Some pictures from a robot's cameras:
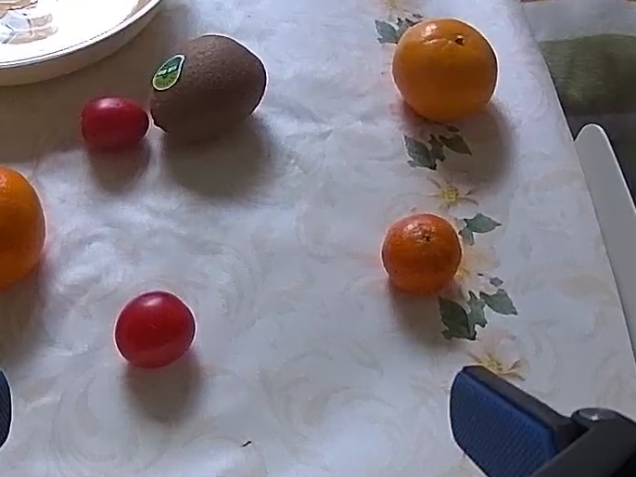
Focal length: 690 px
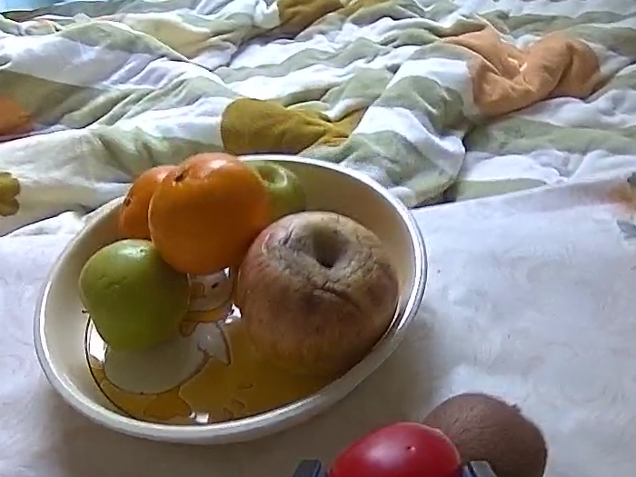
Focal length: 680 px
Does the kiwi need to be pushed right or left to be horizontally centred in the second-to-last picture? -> right
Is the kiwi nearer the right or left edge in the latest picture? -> right
